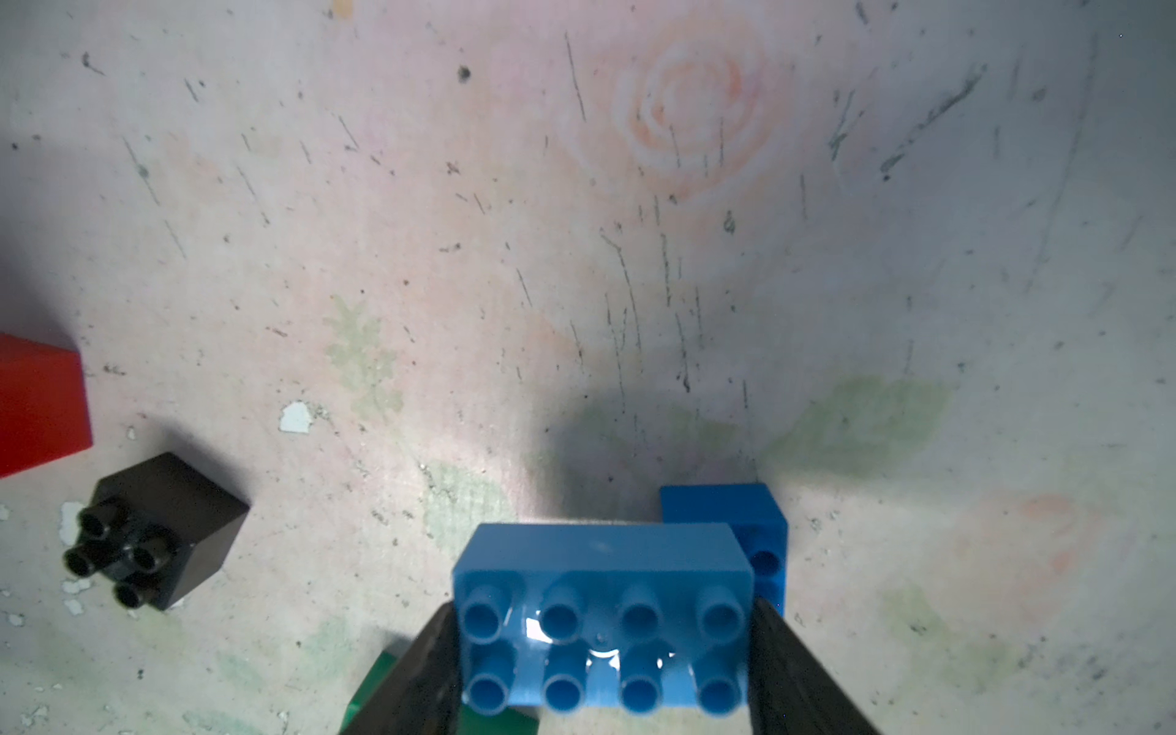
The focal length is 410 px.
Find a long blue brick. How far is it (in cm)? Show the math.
Pixel: (602, 616)
Edges: (459, 619), (749, 619)
Span in pixels = 749 - 459 = 290 px
Physical span ≈ 5.3 cm
Distance = focal length * physical span / span in pixels = 410 * 5.3 / 290 = 7.5 cm
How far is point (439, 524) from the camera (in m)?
0.138
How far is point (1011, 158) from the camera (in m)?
0.099
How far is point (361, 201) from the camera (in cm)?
11.5
